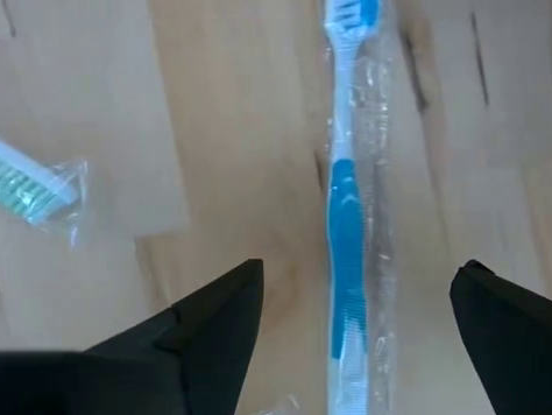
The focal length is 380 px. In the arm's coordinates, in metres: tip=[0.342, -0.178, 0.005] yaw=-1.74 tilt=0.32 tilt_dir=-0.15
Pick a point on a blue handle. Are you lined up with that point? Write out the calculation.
Blue handle: pixel (344, 202)
Where the gripper would land: (356, 270)
Error right in the image ≈ -0.004 m
Error up in the image ≈ 0.022 m
Image right, in the arm's axes = (cos(yaw), sin(yaw)) = (cos(-1.74), sin(-1.74)) = (-0.168, -0.986)
Image up, in the arm's axes = (-sin(yaw), cos(yaw)) = (0.986, -0.168)
Move = error right × image right + error up × image up = -0.004 × (-0.168, -0.986) + 0.022 × (0.986, -0.168) = (0.022, 0.000) m
New position = tip + move = (0.342, -0.178) + (0.022, 0.000) = (0.364, -0.178) m
Length of the move = √(0.022² + 0.000²) = 0.022 m
Lined up (within 0.02 m)? 0.022 ≥ 0.02, so no
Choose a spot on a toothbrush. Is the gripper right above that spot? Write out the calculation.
Toothbrush: pixel (0, 173)
Where the gripper would land: (356, 270)
Error right in the image ≈ -0.112 m
Error up in the image ≈ 0.031 m
Image right, in the arm's axes = (cos(yaw), sin(yaw)) = (cos(-1.74), sin(-1.74)) = (-0.168, -0.986)
Image up, in the arm's axes = (-sin(yaw), cos(yaw)) = (0.986, -0.168)
Move = error right × image right + error up × image up = -0.112 × (-0.168, -0.986) + 0.031 × (0.986, -0.168) = (0.049, 0.105) m
New position = tip + move = (0.342, -0.178) + (0.049, 0.105) = (0.391, -0.073) m
Length of the move = √(0.049² + 0.105²) = 0.116 m
Lined up (within 0.02 m)? 0.116 ≥ 0.02, so no
